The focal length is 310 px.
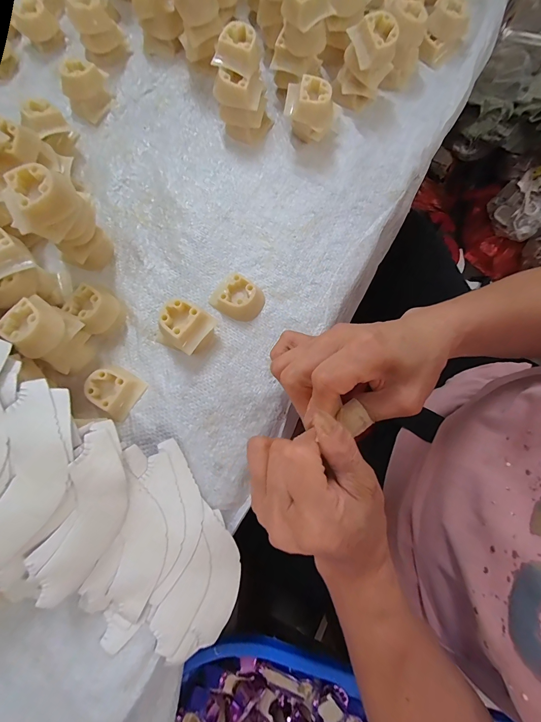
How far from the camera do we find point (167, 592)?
0.234 metres

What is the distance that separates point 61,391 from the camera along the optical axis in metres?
0.201

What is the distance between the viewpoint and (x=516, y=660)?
17.2cm

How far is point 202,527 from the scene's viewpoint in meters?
0.241

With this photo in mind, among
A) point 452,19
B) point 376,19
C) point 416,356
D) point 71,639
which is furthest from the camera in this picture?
point 452,19

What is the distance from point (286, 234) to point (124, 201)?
0.557 feet

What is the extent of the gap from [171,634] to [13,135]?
0.419 m

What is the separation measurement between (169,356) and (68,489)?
0.125m

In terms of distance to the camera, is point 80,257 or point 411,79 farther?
point 411,79

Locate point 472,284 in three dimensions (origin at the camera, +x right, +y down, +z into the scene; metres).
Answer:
(0.701, -0.266, 1.085)

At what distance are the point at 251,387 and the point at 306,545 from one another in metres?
0.140

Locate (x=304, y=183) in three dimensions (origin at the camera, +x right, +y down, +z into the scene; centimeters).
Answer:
(3.5, -18.2, 31.9)

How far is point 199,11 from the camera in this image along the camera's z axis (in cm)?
30.8

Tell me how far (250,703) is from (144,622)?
0.753 feet

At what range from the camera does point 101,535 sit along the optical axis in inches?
8.67

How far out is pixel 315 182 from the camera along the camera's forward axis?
1.045ft

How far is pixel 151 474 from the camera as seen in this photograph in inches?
9.30

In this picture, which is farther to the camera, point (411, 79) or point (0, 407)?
point (411, 79)

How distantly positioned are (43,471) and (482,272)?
4.228 ft

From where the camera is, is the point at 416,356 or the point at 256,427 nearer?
the point at 416,356

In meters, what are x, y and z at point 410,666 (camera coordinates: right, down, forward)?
(0.085, 0.185, 0.189)

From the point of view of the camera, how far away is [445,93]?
34.4 centimetres

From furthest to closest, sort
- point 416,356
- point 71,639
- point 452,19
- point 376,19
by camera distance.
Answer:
1. point 452,19
2. point 376,19
3. point 71,639
4. point 416,356
